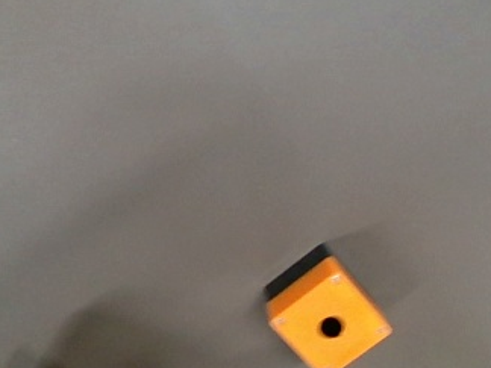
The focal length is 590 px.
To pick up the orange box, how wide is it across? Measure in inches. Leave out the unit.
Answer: 4
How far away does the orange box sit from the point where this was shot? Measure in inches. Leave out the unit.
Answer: 19
